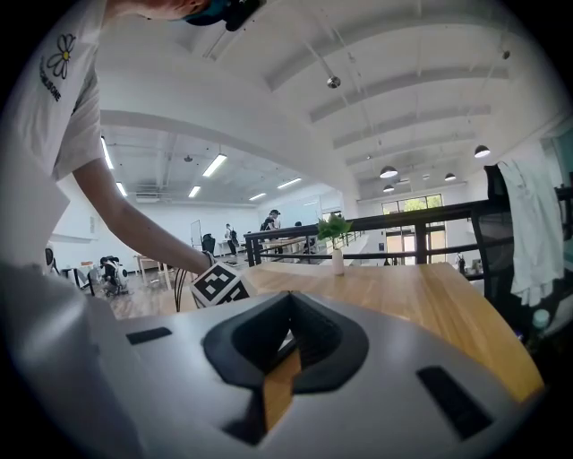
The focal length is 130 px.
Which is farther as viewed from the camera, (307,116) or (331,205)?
(331,205)

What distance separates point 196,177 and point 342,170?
5.389 m

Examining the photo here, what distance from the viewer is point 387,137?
3176 millimetres

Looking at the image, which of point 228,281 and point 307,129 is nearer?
point 228,281

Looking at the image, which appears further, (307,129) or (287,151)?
(307,129)

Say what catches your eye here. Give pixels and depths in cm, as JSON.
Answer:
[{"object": "plant", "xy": [334, 228], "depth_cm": 56.3}]

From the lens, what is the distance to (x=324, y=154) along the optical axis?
11.013 feet

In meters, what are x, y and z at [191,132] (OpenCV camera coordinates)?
(-1.045, -0.982, 1.048)

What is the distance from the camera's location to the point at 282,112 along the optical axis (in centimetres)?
209.9

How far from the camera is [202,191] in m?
4.830

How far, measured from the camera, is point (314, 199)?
526.1 centimetres

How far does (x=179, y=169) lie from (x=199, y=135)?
3.572 meters

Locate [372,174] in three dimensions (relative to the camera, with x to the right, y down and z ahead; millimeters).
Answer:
(3390, -2180, 4989)

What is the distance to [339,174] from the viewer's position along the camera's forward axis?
4.165 meters

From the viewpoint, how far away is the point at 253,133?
5.126 feet

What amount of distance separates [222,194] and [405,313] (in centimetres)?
617.3

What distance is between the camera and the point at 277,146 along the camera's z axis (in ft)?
6.255

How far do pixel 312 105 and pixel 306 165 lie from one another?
1.519 m
